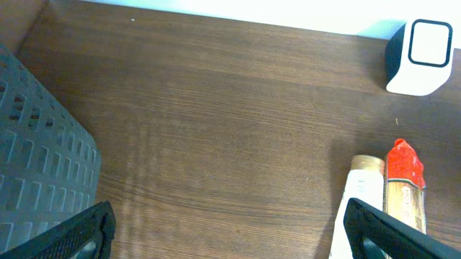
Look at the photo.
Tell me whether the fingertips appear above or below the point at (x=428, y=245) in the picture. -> above
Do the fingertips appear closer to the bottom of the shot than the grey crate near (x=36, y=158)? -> yes
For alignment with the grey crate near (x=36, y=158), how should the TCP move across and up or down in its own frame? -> 0.203 m to the left, 0.060 m down
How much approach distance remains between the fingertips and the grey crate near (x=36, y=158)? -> 0.132 m
